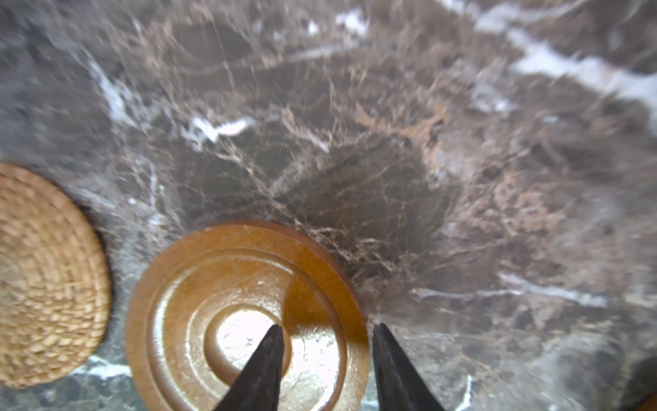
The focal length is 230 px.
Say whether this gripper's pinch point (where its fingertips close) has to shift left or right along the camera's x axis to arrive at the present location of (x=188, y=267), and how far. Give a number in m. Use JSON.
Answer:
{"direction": "left", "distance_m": 0.056}

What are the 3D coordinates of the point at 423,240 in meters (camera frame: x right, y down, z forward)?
(0.043, 0.014, 0.101)

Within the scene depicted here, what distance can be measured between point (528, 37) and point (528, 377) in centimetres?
13.5

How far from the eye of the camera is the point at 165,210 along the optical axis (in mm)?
107

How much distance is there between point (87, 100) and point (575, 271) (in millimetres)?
224

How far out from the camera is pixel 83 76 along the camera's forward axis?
0.101 meters

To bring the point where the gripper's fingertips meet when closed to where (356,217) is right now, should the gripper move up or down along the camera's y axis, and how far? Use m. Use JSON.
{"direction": "up", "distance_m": 0.046}

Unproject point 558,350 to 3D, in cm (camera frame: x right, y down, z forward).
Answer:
(10.3, 6.0, 10.2)

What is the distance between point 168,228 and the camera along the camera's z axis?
0.353 feet

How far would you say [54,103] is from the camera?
104mm

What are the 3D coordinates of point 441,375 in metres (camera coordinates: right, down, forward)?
(0.054, 0.074, 0.107)

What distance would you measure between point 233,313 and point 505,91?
142mm

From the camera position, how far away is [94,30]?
0.324 feet

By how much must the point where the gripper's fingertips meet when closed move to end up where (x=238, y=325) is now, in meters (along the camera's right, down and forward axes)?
(-0.038, -0.001, 0.007)

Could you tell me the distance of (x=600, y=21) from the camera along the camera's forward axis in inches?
3.42

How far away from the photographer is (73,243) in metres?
0.106

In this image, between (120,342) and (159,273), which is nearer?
(159,273)

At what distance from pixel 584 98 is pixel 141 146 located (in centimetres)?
18.6

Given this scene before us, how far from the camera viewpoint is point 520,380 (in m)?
0.105

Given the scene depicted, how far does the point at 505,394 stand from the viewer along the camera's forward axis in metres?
0.106

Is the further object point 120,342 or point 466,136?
point 120,342

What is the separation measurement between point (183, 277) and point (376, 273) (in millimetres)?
83

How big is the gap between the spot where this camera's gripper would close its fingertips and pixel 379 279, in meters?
0.033
